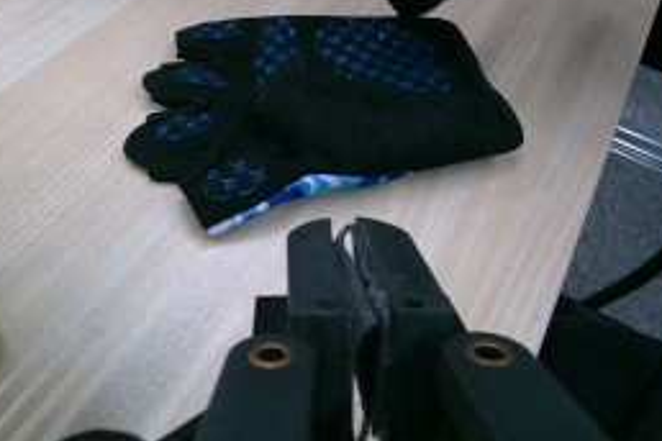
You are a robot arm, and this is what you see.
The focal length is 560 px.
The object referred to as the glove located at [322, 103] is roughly 130 millimetres long.
